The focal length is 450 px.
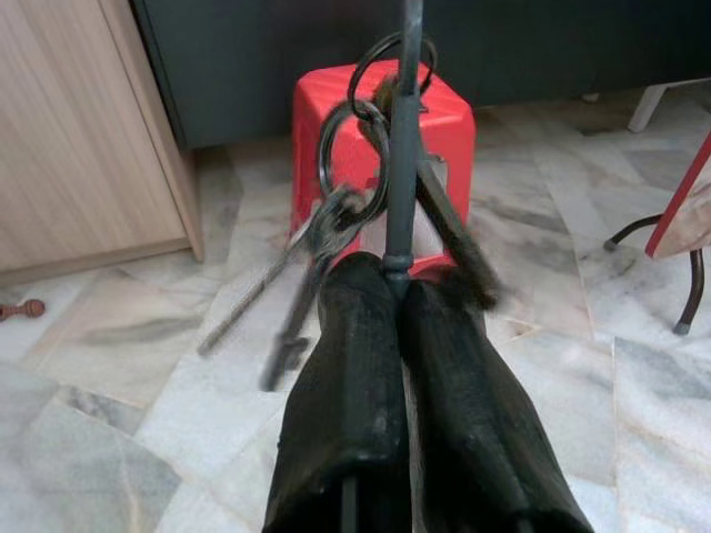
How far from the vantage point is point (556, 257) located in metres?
1.147

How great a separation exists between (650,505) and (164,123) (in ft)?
3.804

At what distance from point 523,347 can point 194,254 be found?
787mm

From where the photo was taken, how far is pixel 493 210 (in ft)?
4.169

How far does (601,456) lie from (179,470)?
0.748 m

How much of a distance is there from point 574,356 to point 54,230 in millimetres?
1127

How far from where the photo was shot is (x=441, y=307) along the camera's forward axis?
80 millimetres

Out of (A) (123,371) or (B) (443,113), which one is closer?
(B) (443,113)

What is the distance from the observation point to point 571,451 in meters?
0.810

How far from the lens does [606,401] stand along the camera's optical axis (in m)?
0.877

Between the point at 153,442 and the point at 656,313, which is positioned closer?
the point at 153,442

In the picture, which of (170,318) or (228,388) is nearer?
(228,388)

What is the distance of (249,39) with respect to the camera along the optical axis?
0.945 meters

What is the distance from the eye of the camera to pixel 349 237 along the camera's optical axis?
0.097 m

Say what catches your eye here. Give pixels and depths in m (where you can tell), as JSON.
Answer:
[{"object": "key rings", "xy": [350, 144]}, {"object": "keys", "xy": [293, 312]}, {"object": "thin metal rod", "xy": [409, 111], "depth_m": 0.095}]

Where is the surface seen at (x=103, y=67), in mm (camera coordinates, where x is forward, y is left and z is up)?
(761, 429, 329)

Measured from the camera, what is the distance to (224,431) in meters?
0.825

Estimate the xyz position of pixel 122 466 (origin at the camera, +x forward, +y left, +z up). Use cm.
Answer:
(78.2, 41.0, -36.0)
